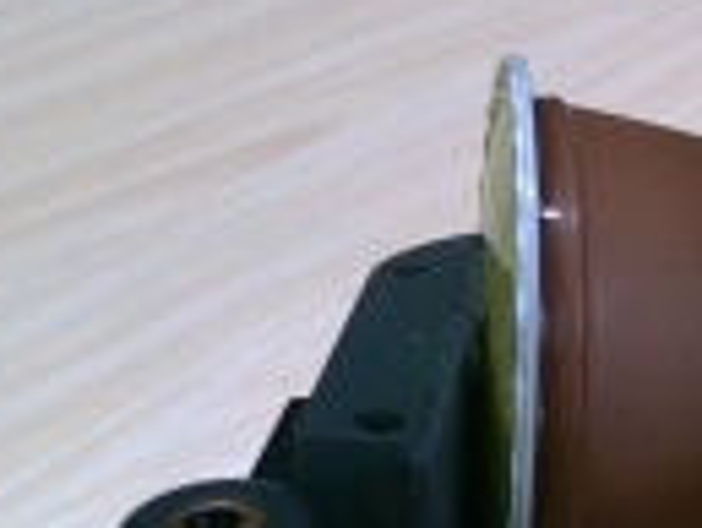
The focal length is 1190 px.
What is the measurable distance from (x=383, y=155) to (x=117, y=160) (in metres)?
0.07

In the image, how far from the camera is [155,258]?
0.963ft

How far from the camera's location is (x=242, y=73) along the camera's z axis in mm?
330

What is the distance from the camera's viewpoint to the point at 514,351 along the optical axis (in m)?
0.08

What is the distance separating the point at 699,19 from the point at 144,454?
189 millimetres

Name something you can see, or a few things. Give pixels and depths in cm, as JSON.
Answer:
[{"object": "brown coffee capsule", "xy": [693, 389], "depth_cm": 8.5}]

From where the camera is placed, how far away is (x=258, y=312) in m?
0.28

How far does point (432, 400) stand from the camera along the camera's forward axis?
0.08 metres

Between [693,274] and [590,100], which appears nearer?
[693,274]

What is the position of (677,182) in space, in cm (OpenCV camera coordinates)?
(2.7, -0.7, 9.3)

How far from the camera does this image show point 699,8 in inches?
12.92

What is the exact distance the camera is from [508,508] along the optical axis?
83 mm

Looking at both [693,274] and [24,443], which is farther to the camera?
[24,443]

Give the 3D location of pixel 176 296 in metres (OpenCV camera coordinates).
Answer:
(-0.038, 0.008, 0.286)

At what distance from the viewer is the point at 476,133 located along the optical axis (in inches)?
12.12

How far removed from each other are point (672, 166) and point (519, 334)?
0.90 inches

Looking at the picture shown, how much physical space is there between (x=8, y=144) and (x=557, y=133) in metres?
0.25
